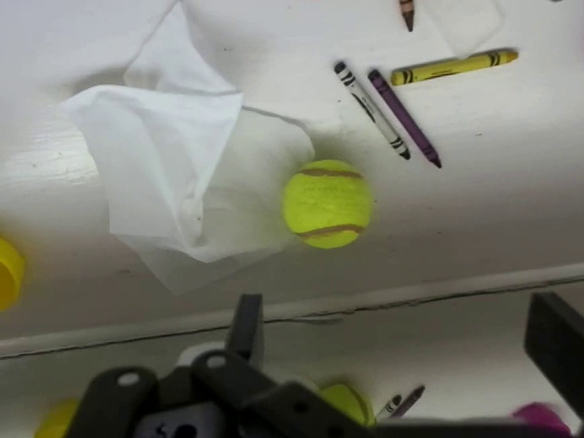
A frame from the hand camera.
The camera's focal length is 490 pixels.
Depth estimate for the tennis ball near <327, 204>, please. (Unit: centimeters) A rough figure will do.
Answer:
I'd estimate 33cm.
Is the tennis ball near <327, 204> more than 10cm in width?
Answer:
no
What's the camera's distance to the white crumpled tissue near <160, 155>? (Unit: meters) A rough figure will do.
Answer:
I'd estimate 0.36m.
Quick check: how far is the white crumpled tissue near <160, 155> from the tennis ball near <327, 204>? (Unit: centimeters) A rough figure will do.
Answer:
13cm or so.
